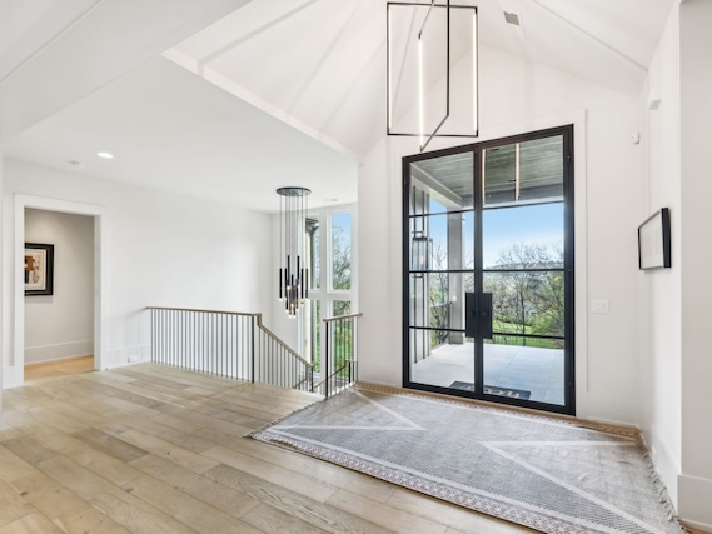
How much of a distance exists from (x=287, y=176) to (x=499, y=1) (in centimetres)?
331

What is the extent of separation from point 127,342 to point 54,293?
5.99 feet

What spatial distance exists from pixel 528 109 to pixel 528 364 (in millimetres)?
2608

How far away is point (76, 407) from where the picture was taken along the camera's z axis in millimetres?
3760

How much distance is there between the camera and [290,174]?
5.30 metres

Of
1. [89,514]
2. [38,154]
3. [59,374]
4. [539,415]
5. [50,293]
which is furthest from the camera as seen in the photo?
[50,293]

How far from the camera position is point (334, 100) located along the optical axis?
12.5 ft

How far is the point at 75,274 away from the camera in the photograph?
6.39 metres

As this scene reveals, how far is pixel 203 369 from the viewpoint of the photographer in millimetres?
6103

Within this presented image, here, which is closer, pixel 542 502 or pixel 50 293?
pixel 542 502

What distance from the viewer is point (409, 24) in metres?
3.56

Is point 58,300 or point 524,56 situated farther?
point 58,300

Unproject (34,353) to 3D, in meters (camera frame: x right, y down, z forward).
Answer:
(-5.29, 1.42, 5.81)

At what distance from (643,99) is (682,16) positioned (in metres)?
1.23

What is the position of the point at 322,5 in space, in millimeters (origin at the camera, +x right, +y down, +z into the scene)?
(-267, -2032, 2840)

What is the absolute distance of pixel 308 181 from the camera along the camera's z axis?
5749 mm

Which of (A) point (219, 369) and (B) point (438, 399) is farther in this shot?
(A) point (219, 369)

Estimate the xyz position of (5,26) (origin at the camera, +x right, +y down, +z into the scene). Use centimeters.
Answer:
(-195, -134, 195)

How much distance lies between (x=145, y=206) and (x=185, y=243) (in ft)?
3.10

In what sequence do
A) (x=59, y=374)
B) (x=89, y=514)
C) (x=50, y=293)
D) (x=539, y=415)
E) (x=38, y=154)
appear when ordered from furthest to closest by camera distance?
1. (x=50, y=293)
2. (x=59, y=374)
3. (x=38, y=154)
4. (x=539, y=415)
5. (x=89, y=514)

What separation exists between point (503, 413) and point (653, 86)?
301cm

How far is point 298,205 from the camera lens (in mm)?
7610

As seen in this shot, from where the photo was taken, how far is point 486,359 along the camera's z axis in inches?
158
